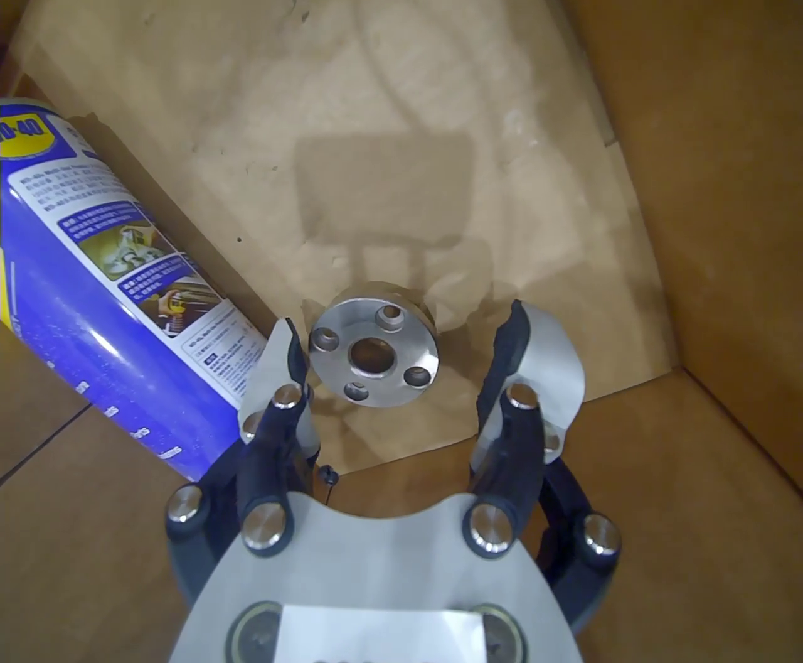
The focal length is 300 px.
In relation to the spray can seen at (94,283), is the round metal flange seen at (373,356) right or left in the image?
right
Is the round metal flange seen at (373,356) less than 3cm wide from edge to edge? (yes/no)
no
